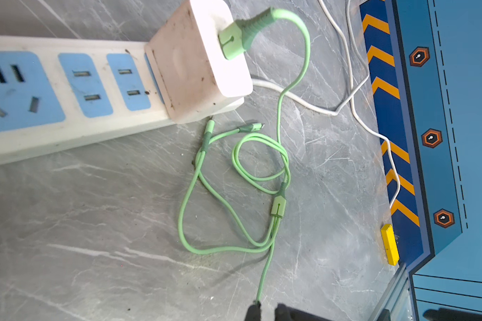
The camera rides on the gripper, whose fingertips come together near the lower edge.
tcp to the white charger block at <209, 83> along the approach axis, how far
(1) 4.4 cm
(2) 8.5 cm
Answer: (2)
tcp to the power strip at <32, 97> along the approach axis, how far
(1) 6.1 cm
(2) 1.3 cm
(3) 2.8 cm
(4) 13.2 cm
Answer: (1)
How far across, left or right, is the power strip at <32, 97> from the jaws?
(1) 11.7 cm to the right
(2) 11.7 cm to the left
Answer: (2)
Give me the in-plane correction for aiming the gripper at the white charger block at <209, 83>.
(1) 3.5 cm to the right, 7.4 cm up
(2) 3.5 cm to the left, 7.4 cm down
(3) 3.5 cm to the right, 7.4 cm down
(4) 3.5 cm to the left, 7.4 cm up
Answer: (4)
